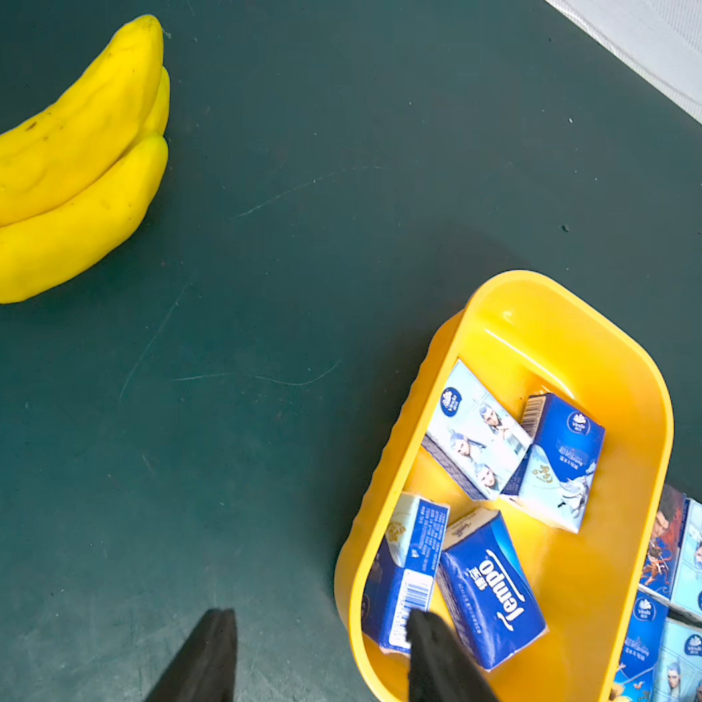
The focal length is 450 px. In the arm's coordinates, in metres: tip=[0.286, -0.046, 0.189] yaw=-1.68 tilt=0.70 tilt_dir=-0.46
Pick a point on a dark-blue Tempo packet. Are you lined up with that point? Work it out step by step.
Dark-blue Tempo packet: pixel (488, 594)
Where the gripper would land if it went straight down: (239, 535)
Gap right in the image ≈ 0.148 m
Gap up in the image ≈ -0.034 m
Image right, in the arm's axes = (cos(yaw), sin(yaw)) = (cos(-1.68), sin(-1.68)) = (-0.109, -0.994)
Image up, in the arm's axes = (-sin(yaw), cos(yaw)) = (0.994, -0.109)
Move = gap right × image right + gap up × image up = 0.148 × (-0.109, -0.994) + (-0.034) × (0.994, -0.109) = (-0.050, -0.143) m
New position = tip + move = (0.286, -0.046) + (-0.050, -0.143) = (0.236, -0.189) m
Length of the move = √((-0.050)² + (-0.143)²) = 0.151 m
Lined up (within 0.02 m)? 0.151 ≥ 0.02, so no
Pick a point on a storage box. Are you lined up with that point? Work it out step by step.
Storage box: pixel (506, 302)
Where the gripper would land if it went straight down: (239, 535)
Gap right in the image ≈ 0.165 m
Gap up in the image ≈ 0.138 m
Image right, in the arm's axes = (cos(yaw), sin(yaw)) = (cos(-1.68), sin(-1.68)) = (-0.109, -0.994)
Image up, in the arm's axes = (-sin(yaw), cos(yaw)) = (0.994, -0.109)
Move = gap right × image right + gap up × image up = 0.165 × (-0.109, -0.994) + 0.138 × (0.994, -0.109) = (0.119, -0.179) m
New position = tip + move = (0.286, -0.046) + (0.119, -0.179) = (0.405, -0.225) m
Length of the move = √(0.119² + (-0.179)²) = 0.215 m
Lined up (within 0.02 m)? 0.215 ≥ 0.02, so no
